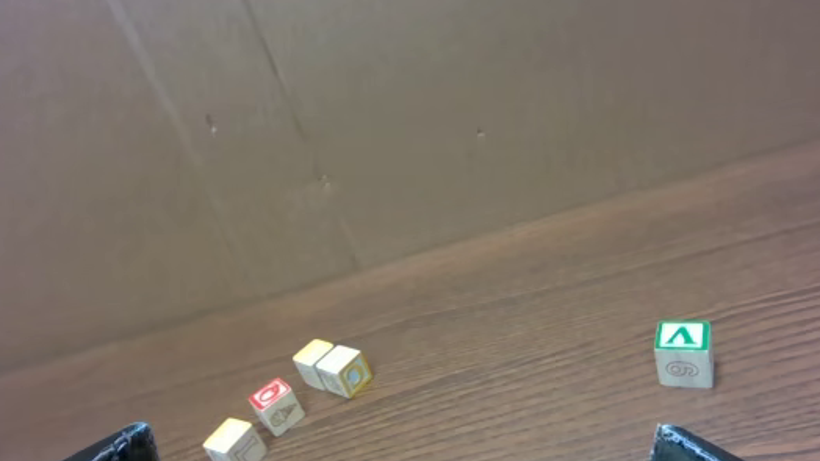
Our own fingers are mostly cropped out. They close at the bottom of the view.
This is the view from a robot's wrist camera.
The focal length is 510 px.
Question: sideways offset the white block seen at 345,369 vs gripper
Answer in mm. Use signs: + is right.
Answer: -48

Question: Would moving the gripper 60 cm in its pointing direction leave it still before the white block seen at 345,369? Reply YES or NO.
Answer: NO

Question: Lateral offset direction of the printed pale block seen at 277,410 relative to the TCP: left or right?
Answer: left

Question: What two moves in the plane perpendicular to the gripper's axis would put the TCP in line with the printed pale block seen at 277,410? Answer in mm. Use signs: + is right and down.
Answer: (-102, 206)

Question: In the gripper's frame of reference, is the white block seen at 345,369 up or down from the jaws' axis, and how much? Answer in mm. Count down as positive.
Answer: 182

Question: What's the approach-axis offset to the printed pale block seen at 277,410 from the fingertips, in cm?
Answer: 25.4

